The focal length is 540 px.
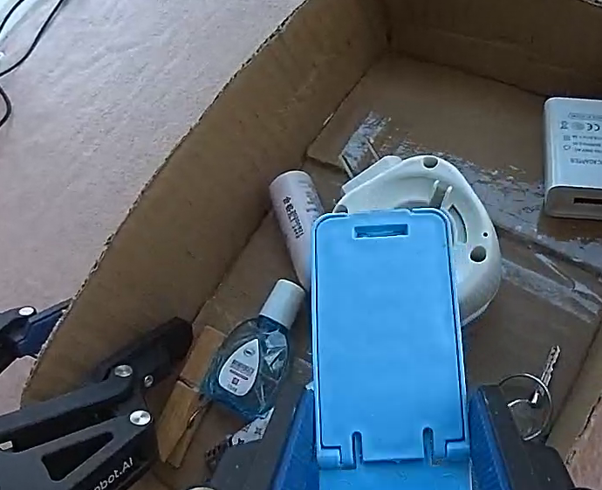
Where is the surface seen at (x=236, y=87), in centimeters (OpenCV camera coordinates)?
(-2.8, -6.5, 21.7)

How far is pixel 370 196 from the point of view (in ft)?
0.585

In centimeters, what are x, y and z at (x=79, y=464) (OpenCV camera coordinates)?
(-7.2, 6.7, 15.0)

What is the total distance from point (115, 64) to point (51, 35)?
0.133 metres

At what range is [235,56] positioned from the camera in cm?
32.2

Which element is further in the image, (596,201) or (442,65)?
(442,65)

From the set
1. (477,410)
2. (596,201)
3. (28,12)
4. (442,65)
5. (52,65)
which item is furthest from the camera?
(28,12)

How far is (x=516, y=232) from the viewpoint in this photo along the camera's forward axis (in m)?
0.206

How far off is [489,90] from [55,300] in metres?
0.256

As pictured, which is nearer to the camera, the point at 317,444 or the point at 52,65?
the point at 317,444

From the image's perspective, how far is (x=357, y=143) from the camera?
250 mm

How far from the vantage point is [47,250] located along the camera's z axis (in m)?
0.303

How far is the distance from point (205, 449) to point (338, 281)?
0.121 m

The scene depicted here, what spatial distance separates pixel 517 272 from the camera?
199 millimetres

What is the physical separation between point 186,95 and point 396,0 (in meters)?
0.142

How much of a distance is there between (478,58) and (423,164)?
0.103m

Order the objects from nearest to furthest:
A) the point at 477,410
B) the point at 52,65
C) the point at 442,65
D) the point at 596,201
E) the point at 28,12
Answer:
the point at 477,410 → the point at 596,201 → the point at 442,65 → the point at 52,65 → the point at 28,12

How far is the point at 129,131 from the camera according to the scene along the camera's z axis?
32.3 centimetres

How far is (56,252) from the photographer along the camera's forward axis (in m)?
0.299

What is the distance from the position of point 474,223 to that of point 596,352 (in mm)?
63

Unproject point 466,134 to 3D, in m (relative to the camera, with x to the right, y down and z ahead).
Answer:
(0.075, -0.051, 0.235)

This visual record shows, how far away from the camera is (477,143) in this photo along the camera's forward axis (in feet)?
0.757

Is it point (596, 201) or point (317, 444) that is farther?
point (596, 201)
